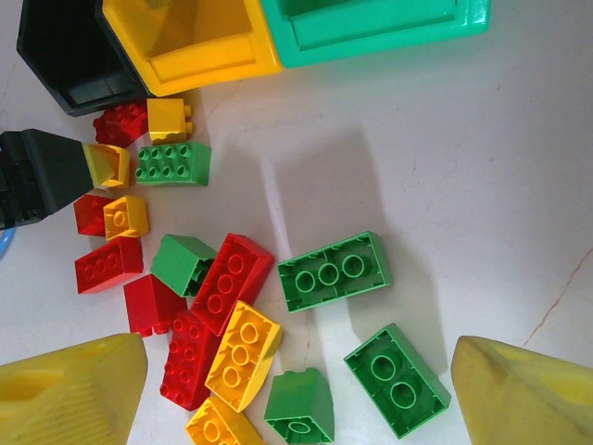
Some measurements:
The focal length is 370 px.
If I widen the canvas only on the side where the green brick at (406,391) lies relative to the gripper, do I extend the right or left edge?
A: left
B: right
B: right
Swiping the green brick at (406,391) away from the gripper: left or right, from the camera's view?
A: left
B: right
B: right
